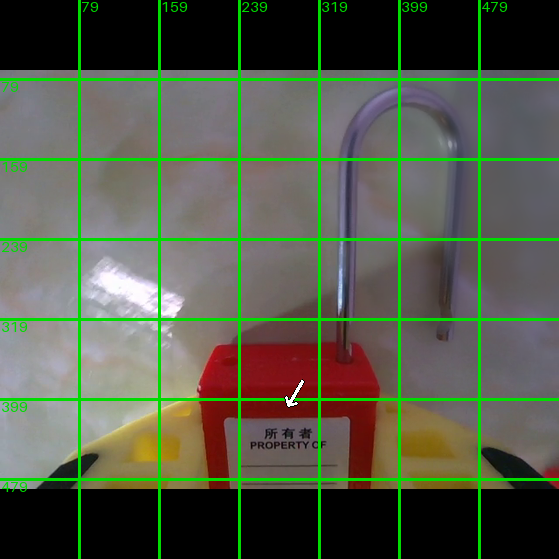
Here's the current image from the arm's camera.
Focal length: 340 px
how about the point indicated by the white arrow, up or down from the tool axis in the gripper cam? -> Go up.
